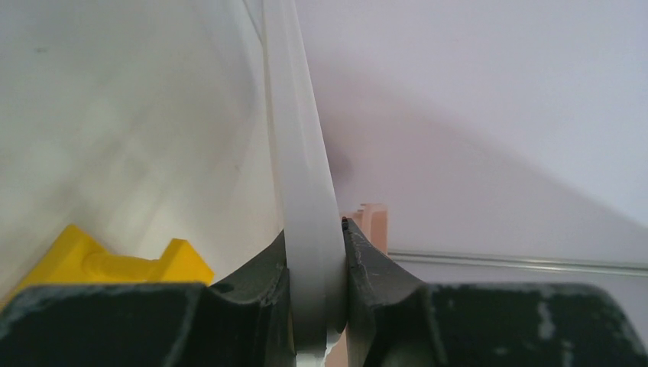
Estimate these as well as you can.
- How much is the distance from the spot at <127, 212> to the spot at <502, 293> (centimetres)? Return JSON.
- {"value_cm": 27.9}
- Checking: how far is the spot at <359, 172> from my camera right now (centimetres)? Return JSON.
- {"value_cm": 70.5}
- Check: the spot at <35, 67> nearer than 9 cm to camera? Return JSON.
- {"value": false}
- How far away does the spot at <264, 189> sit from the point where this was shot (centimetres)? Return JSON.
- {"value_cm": 47.0}
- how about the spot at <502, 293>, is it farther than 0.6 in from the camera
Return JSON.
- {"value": true}
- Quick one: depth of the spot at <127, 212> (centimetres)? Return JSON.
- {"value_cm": 25.3}
